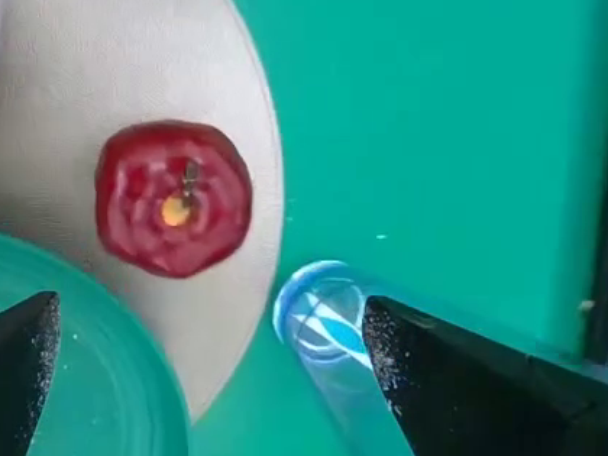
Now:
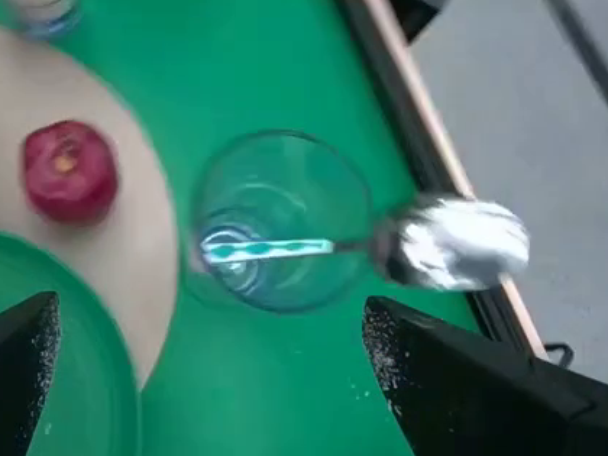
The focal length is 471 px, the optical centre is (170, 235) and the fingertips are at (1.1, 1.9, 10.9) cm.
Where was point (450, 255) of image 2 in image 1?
out of view
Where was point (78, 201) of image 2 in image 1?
[182, 276]
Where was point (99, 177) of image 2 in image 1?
[222, 243]
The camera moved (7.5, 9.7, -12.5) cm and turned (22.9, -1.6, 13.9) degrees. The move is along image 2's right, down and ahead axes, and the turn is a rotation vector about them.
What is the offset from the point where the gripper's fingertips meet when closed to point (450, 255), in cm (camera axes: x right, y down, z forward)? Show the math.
Match in image 1: out of view, so can't triangulate
Depth by eye ~ 19.8 cm
Right of the camera = (x - centre x) * depth / focal length = (450 - 170) * 19.8 / 471 = 11.8 cm
Down from the camera = (y - centre y) * depth / focal length = (255 - 235) * 19.8 / 471 = 0.8 cm
Offset = (right, down, depth) - fingertips = (11.8, 0.8, 19.8) - (1.1, 1.9, 10.9) = (10.7, -1.1, 8.9) cm
Between the fingers? no
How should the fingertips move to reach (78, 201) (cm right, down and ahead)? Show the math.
Match in image 1: (182, 276)
Lens distortion: small
Without the rotation = (182, 276) rotated by (-22.9, 1.6, -13.9) degrees = (233, 476)
Disparity in y = 476 - 201 = 275 px
Pixels from centre = 476 - 235 = 241 px
Depth = (focal length * move down - pixels from centre * move ahead) / disparity = (471 * 9.7 - 241 * (-12.5)) / 275 = (4568.7 - (-3012.5)) / 275 = 7581.2 / 275 = 27.6 cm
Right of the camera = (x - centre x) * depth / focal length = (78 - 170) * 27.6 / 471 = -5.4 cm
Down from the camera = (y - centre y) * depth / focal length = (201 - 235) * 27.6 / 471 = -2.0 cm
Offset = (right, down, depth) - fingertips = (-5.4, -2.0, 27.6) - (1.1, 1.9, 10.9) = (-6.5, -3.9, 16.7) cm
Between the fingers? no
